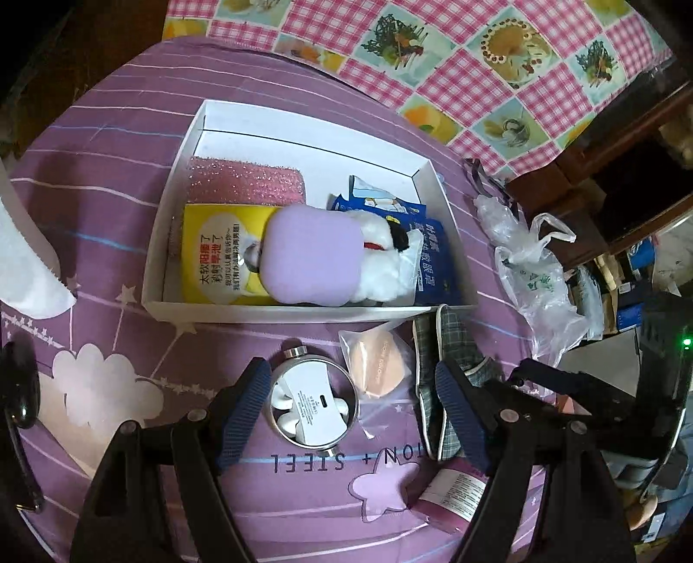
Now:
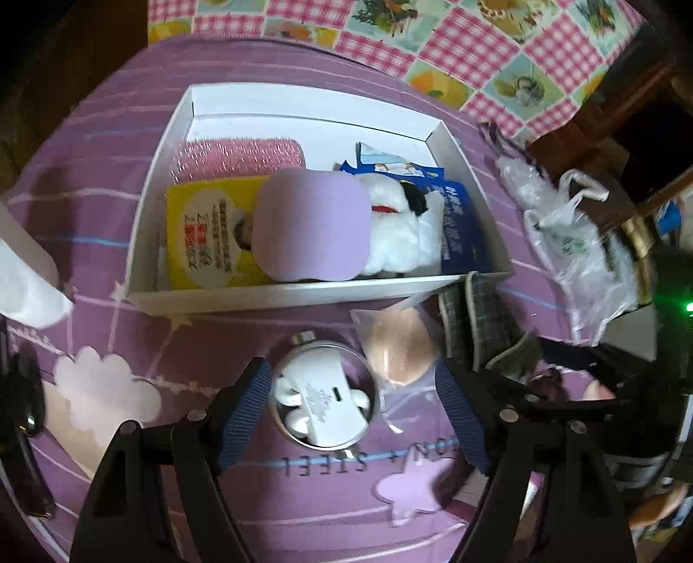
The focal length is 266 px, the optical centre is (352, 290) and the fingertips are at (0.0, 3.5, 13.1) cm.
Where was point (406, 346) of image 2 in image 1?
[381, 363]
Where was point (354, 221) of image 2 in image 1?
[347, 256]
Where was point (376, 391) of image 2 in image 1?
[355, 400]
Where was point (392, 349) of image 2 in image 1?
[370, 365]
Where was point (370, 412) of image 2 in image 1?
[350, 418]
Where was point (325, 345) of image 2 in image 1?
[315, 359]
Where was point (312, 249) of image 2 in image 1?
[312, 278]
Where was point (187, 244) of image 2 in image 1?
[202, 261]
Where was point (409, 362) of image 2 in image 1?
[383, 377]
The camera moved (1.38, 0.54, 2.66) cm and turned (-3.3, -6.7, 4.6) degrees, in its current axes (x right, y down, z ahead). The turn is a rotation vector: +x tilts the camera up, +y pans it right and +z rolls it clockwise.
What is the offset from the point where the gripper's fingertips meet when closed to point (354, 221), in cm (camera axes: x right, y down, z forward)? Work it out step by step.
Match in image 1: (347, 256)
Lens distortion: small
With the camera's turn undone = (347, 256) rotated by (3.3, 6.7, -4.6) degrees = (375, 239)
Disparity in x = 375 − 354 = 21 px
Pixels from centre = 375 − 352 = 23 px
Depth = (focal length × move right − pixels from centre × move ahead) / disparity = (266 × 1.38 − 23 × 2.66) / 21 = (367.08 − 61.18) / 21 = 305.9 / 21 = 14.6 cm
Right of the camera = (x − centre x) × depth / focal length = (354 − 352) × 14.6 / 266 = 0.1 cm
Down from the camera = (y − centre y) × depth / focal length = (221 − 290) × 14.6 / 266 = -3.8 cm
From the fingertips = (right, down, depth) − fingertips = (0.1, -3.8, 14.6) − (0.0, 3.5, 13.1) = (0.1, -7.3, 1.5) cm
Would the fingertips close on that exact spot? no
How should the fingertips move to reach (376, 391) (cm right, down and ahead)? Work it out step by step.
Match in image 1: (355, 400)
Lens distortion: small
With the camera's turn undone = (355, 400) rotated by (3.3, 6.7, -4.6) degrees = (394, 382)
Disparity in x = 394 − 376 = 18 px
Pixels from centre = 394 − 352 = 42 px
Depth = (focal length × move right − pixels from centre × move ahead) / disparity = (266 × 1.38 − 42 × 2.66) / 18 = (367.08 − 111.72) / 18 = 255.36 / 18 = 14.2 cm
Right of the camera ≈ 1.3 cm
Down from the camera ≈ 5.7 cm
From the fingertips = (right, down, depth) − fingertips = (1.3, 5.7, 14.2) − (0.0, 3.5, 13.1) = (1.3, 2.2, 1.1) cm
Would the fingertips close on that exact spot? no
